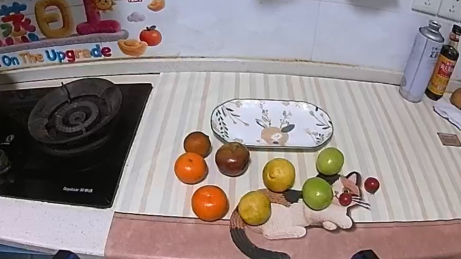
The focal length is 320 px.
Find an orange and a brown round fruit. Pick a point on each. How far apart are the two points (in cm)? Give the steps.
Orange: at (210, 205), depth: about 55.4 cm
Brown round fruit: at (233, 157), depth: about 61.1 cm
Offset in the image plane: about 9.2 cm
Depth offset = 61.1 - 55.4 = 5.7 cm
Distance = sqrt(offset in the image plane^2 + depth offset^2) = sqrt(9.2^2 + 5.7^2) = 10.8 cm
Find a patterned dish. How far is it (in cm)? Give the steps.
Location: (263, 124)
Edges: (210, 122), (332, 125)
Size in the image = sqrt((332 - 210)^2 + (125 - 122)^2) = 122 px
Physical size: about 28.0 cm
Depth = focal length * physical size / size in the image = 320 * 28.0 / 122 = 73.4 cm
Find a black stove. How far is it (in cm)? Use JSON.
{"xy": [69, 157], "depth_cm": 68.3}
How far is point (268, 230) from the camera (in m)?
0.56
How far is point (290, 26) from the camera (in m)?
0.78
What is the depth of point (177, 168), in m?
0.62
